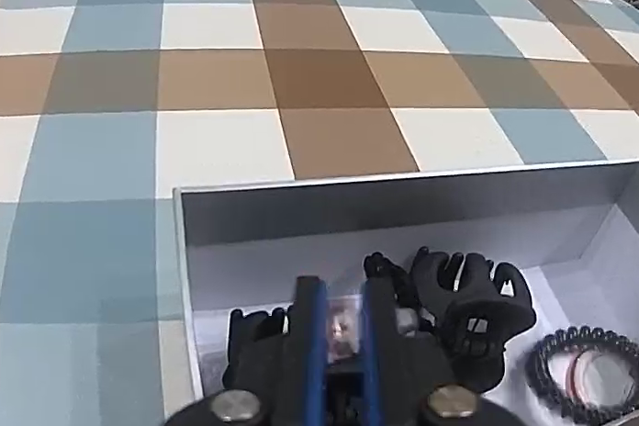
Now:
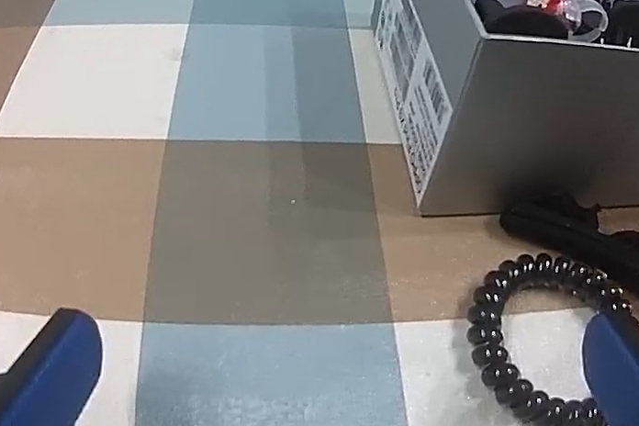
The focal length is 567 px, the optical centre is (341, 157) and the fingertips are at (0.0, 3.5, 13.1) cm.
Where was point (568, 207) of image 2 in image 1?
out of view
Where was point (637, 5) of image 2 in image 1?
[479, 302]
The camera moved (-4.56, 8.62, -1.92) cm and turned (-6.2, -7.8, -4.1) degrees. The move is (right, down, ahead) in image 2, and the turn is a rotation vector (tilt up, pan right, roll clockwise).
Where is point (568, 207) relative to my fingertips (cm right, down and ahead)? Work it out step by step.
In image 1: out of view, so can't triangulate
Depth by eye ≈ 16.2 cm
Right of the camera ≈ 6.9 cm
Down from the camera ≈ 1.5 cm
From the fingertips = (right, down, depth) - fingertips = (6.9, 1.5, 16.2) - (0.0, 3.5, 13.1) = (6.9, -2.0, 3.1) cm
Between the fingers? no
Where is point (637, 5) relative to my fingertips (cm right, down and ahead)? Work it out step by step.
In image 1: (479, 302)
Lens distortion: too large to triangulate
Depth by eye ≈ 18.5 cm
Right of the camera ≈ 11.0 cm
Down from the camera ≈ -5.6 cm
From the fingertips = (right, down, depth) - fingertips = (11.0, -5.6, 18.5) - (0.0, 3.5, 13.1) = (11.0, -9.1, 5.4) cm
Between the fingers? no
